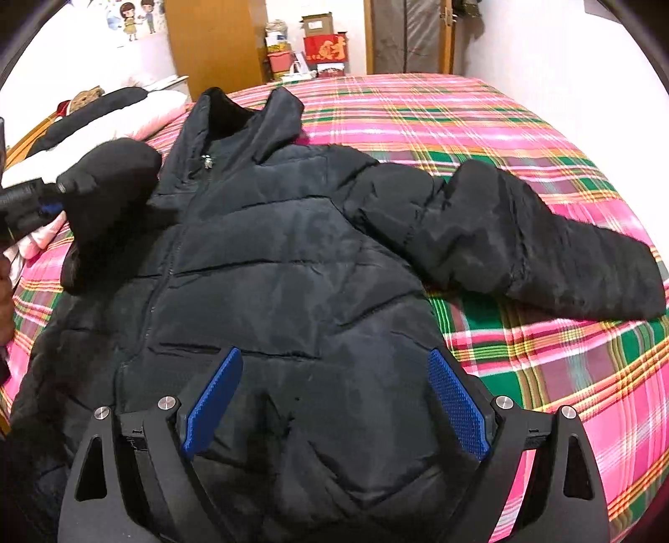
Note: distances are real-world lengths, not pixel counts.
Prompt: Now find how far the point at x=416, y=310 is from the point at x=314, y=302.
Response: 7.0cm.

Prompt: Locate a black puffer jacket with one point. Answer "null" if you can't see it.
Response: x=272, y=259

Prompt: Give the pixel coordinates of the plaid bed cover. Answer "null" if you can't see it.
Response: x=522, y=138

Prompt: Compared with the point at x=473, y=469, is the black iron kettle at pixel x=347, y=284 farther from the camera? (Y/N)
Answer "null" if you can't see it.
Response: null

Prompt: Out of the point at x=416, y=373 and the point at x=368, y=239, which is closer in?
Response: The point at x=416, y=373.

